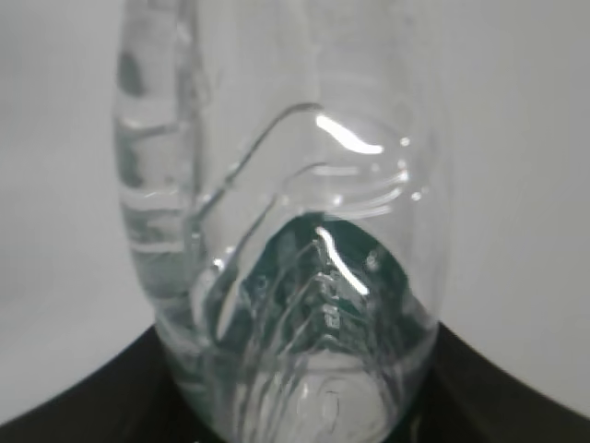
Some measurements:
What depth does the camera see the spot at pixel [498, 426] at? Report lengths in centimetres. 6.1
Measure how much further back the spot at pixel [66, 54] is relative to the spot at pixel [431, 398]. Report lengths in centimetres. 17.4
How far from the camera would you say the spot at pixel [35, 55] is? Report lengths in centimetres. 23.3
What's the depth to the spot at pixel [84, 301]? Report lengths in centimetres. 28.0
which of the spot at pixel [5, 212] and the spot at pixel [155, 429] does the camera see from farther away spot at pixel [5, 212]
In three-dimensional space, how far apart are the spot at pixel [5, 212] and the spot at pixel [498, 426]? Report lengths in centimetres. 23.6
